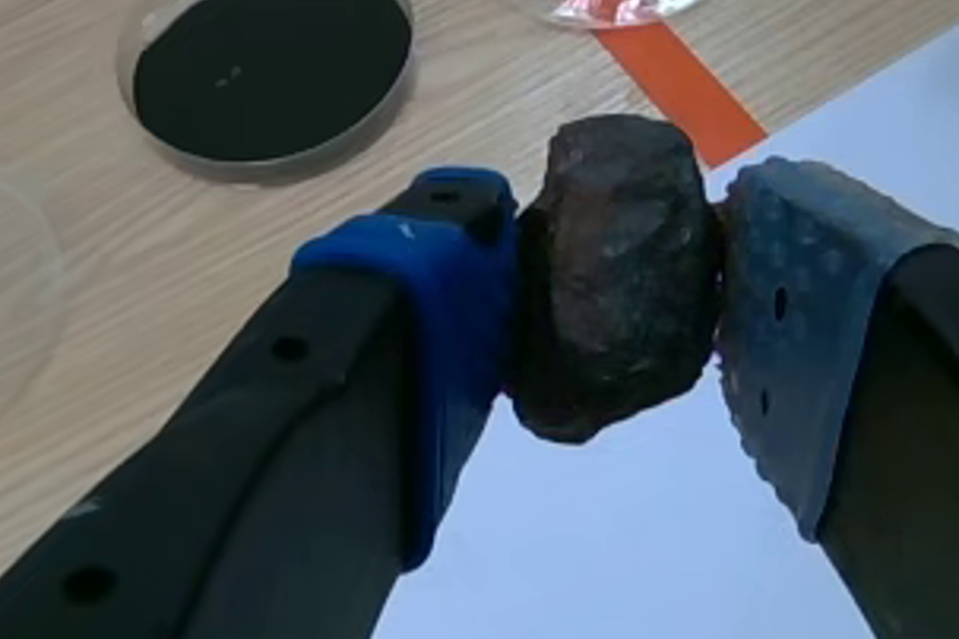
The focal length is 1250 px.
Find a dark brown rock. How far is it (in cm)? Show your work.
Pixel: (612, 298)
Edge pixels: (519, 272), (718, 288)
Size in pixels = sqrt((718 - 519)**2 + (288 - 272)**2) = 200 px
Physical size ~ 2.3 cm
Distance = focal length * physical size / size in pixels = 1250 * 2.3 / 200 = 14.4 cm
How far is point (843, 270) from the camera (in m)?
0.117
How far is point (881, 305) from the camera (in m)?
0.112
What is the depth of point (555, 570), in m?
0.291
